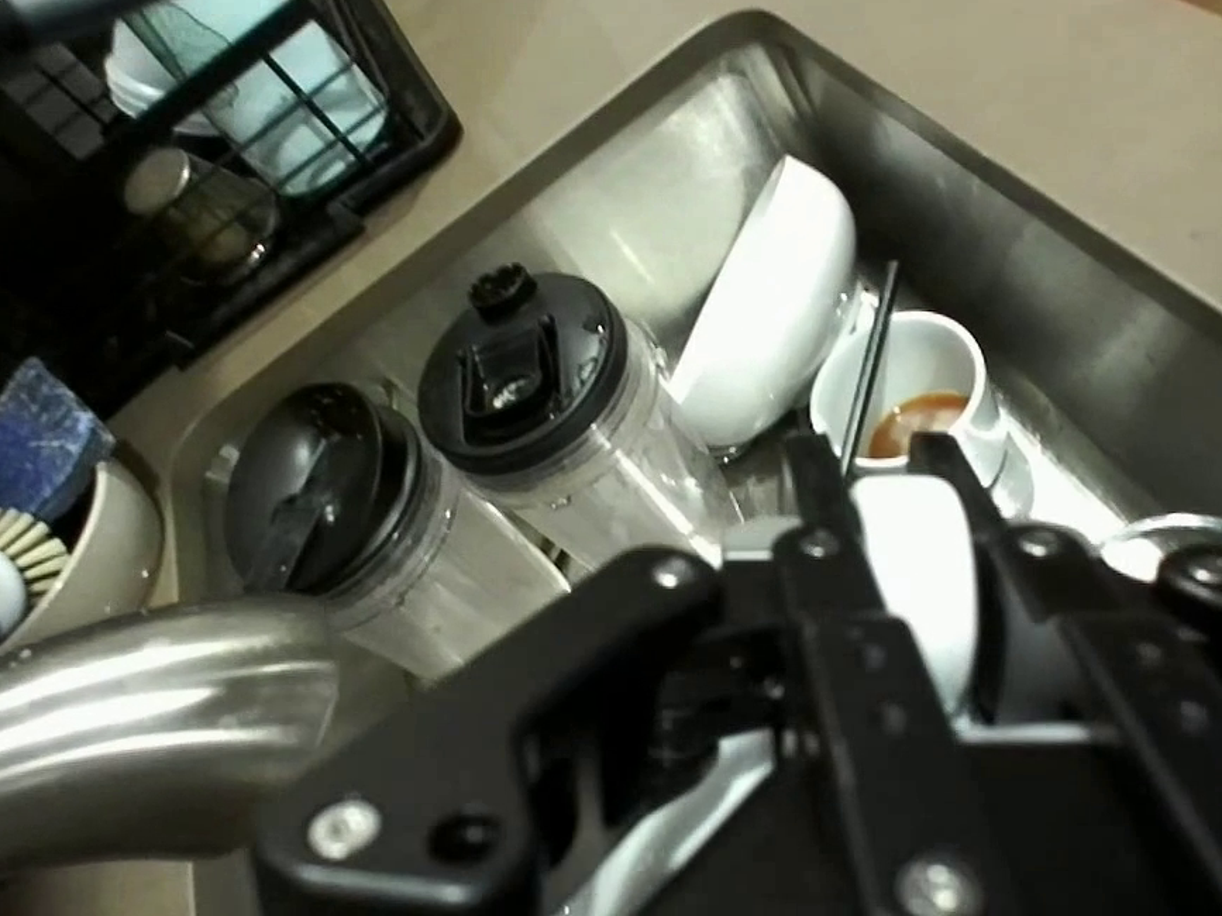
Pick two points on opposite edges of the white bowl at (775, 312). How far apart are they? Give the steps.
Actual size ≈ 6.9 cm
Opposite edges: (713, 283), (831, 342)
Size in the image = √((831 - 713)² + (342 - 283)²) = 132 px
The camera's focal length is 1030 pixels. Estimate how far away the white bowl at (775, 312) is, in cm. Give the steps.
Depth = focal length × actual size / size in the image = 1030 × 6.9 / 132 = 53.8 cm
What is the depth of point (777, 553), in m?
0.13
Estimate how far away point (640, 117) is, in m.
0.62
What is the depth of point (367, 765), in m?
0.09
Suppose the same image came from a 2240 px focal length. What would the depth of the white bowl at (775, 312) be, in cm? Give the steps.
Depth = focal length × actual size / size in the image = 2240 × 6.9 / 132 = 117.1 cm
